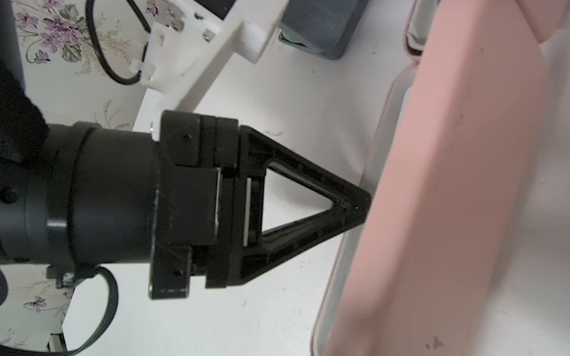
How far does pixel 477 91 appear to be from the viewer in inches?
4.16

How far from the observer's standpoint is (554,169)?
135 millimetres

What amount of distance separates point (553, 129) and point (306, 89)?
0.545 feet

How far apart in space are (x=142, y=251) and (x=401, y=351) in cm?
10.9

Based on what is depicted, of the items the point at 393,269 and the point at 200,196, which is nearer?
the point at 393,269

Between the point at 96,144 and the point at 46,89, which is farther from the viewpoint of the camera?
the point at 46,89

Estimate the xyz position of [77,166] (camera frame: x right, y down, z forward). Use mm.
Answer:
(-79, -4, 153)

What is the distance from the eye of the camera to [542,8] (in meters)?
0.119

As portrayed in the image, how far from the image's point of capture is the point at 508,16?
0.357ft

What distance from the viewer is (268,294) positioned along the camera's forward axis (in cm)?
25.2

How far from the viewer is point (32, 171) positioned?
0.150m

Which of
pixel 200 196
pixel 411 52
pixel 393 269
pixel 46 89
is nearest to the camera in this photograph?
pixel 393 269

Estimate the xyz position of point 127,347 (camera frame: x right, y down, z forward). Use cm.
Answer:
(-16.0, 16.4, 40.2)

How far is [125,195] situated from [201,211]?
0.106ft

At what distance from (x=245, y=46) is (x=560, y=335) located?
18.0 cm

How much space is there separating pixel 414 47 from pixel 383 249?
5.59 inches

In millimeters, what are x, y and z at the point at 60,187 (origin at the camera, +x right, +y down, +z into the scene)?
(-83, 3, 150)

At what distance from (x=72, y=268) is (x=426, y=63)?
156 millimetres

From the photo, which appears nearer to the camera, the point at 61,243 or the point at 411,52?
the point at 61,243

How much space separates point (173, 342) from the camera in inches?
13.17

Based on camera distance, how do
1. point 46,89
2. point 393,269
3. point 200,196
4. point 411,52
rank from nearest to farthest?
point 393,269 < point 200,196 < point 411,52 < point 46,89

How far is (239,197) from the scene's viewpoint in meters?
0.160

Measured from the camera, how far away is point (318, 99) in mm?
254
